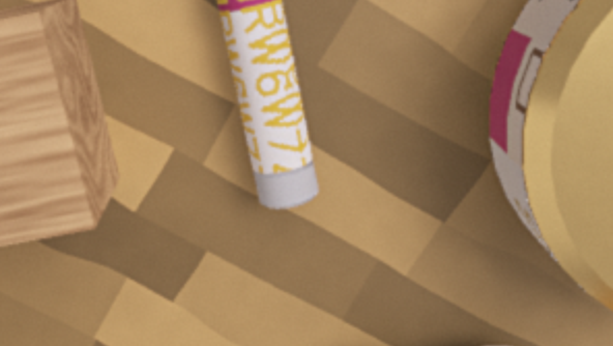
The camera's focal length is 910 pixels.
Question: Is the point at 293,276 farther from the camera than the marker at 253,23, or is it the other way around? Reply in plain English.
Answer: Out of the point at 293,276 and the marker at 253,23, the one further from the camera is the point at 293,276.

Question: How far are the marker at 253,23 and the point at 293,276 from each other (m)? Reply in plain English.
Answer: The distance of the marker at 253,23 from the point at 293,276 is about 0.064 metres.

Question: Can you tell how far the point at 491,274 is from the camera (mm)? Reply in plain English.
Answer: The camera sees the point at 491,274 at a depth of 222 millimetres.

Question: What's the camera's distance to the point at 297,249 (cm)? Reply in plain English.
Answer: Relative to the camera, the point at 297,249 sits at a depth of 21.8 centimetres.

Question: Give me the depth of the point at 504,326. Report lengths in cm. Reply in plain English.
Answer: The point at 504,326 has a depth from the camera of 22.6 centimetres.

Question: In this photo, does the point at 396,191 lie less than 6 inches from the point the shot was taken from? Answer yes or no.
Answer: No

